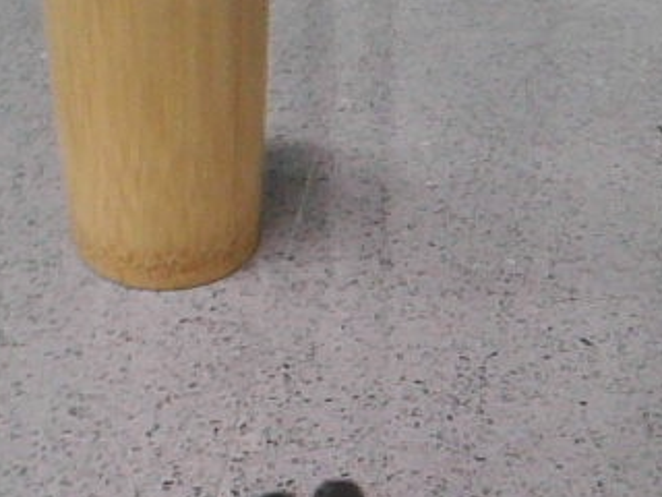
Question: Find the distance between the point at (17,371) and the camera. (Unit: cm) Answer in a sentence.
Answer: The point at (17,371) sits 35.7 centimeters from the camera.

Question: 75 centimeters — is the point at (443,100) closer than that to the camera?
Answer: Yes

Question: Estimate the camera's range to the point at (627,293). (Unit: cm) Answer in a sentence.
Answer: The point at (627,293) has a depth from the camera of 41.8 centimeters.

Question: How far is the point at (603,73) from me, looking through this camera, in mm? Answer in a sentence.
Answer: The point at (603,73) is at a depth of 564 millimeters.

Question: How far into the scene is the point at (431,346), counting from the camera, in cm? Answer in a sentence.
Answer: The distance from the camera to the point at (431,346) is 38.4 centimeters.

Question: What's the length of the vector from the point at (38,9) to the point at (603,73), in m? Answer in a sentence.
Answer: The actual distance between the point at (38,9) and the point at (603,73) is close to 0.315 meters.

